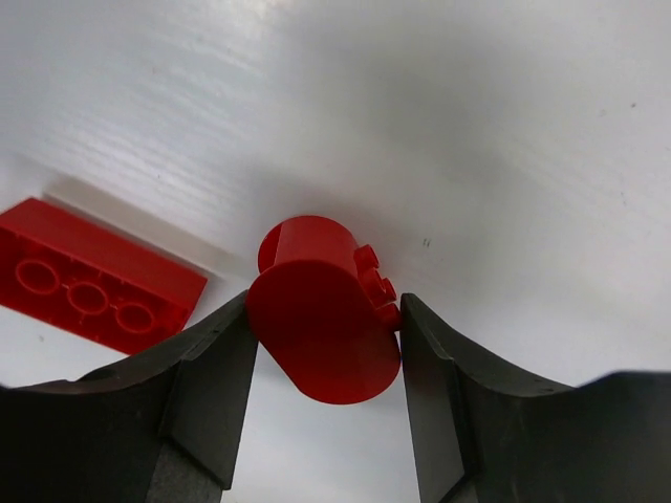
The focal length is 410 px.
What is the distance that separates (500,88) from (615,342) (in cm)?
12.7

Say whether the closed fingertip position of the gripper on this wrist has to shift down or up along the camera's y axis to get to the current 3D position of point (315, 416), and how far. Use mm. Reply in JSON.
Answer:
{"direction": "down", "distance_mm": 60}

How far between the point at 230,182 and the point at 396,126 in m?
0.058

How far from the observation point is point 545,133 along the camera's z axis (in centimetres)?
13.5

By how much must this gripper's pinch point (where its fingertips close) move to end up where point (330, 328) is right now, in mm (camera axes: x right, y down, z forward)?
(1, 6, -21)

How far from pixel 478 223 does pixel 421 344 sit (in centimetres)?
6.4

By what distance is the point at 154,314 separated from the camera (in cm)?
13.8

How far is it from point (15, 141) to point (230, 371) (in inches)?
4.00

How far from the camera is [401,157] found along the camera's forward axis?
0.449 ft

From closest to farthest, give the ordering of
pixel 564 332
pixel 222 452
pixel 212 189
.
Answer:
pixel 222 452 → pixel 212 189 → pixel 564 332

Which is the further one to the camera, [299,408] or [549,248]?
[299,408]

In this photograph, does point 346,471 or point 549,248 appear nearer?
point 549,248

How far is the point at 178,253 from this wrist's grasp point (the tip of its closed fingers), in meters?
0.058

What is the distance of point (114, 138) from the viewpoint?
5.12 inches

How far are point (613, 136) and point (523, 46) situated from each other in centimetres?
4.5

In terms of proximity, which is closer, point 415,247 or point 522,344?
point 415,247

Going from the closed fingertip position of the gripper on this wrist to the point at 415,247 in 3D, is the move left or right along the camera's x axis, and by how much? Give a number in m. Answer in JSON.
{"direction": "right", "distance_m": 0.032}

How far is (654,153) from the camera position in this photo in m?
0.139

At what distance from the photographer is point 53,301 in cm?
13.5

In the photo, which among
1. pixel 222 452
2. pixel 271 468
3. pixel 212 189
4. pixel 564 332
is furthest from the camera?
pixel 271 468

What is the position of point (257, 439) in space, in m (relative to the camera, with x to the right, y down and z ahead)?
(-0.043, 0.093, 0.200)

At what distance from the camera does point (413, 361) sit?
11.5 cm

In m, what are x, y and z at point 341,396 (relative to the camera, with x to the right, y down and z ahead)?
(-0.001, 0.052, 0.143)

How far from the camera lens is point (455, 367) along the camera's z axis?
0.265 feet

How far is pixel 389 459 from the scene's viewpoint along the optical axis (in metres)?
0.211

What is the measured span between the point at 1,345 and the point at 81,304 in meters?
0.065

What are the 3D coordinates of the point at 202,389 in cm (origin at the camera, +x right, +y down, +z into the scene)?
(-3.1, 3.1, 9.0)
